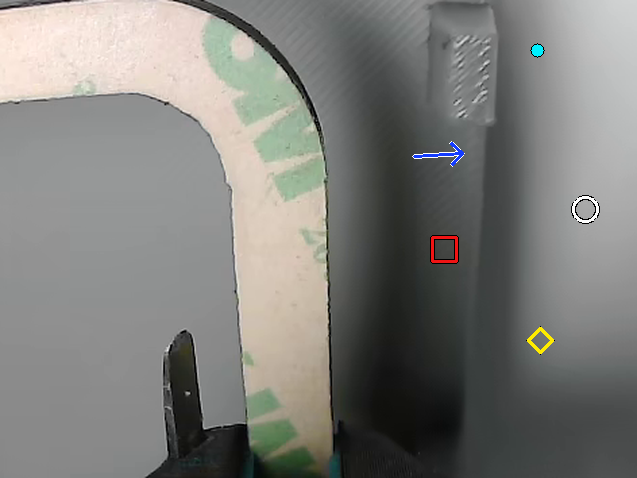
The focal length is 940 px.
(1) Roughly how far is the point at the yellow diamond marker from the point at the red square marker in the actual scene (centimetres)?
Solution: 7.3
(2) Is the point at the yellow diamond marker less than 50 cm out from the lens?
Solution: yes
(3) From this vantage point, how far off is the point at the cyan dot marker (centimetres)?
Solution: 18.3
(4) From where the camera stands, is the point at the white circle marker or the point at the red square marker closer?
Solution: point at the red square marker
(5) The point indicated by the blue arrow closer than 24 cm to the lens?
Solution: yes
